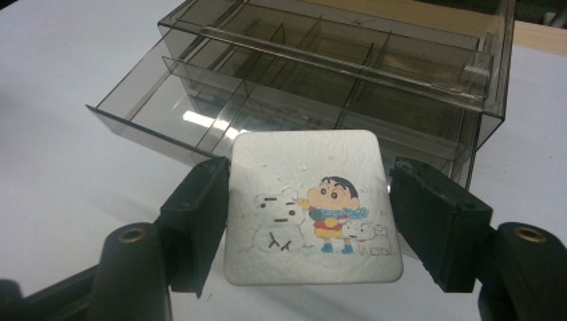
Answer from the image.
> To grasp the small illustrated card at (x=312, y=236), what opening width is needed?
Around 4.8 cm, I'd say.
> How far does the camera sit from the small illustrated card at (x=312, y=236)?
It's roughly 8.3 cm from the lens.
